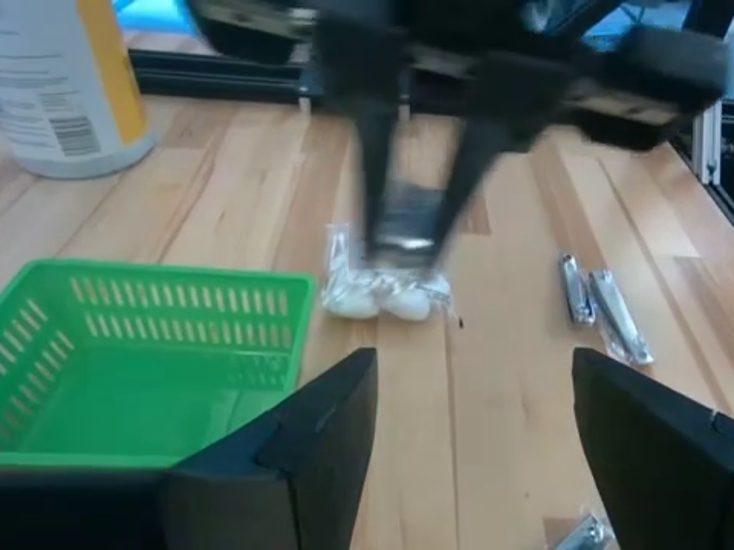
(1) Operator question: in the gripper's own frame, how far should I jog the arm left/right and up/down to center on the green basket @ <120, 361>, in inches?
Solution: 7.7 left / 3.4 down
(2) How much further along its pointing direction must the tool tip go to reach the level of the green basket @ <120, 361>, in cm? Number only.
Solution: 15.5
